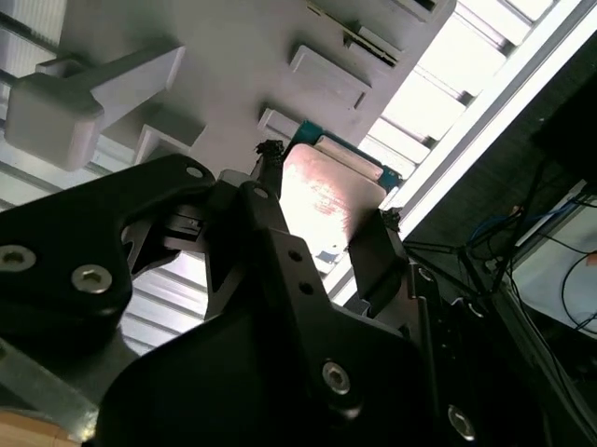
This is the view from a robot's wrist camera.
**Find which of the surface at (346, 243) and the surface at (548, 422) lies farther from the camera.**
the surface at (346, 243)

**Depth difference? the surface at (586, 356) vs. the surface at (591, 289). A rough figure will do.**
roughly 13 in

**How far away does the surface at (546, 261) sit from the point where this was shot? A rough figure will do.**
roughly 48 in

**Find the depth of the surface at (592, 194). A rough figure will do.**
roughly 42 in

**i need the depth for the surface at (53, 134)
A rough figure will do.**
roughly 5 in

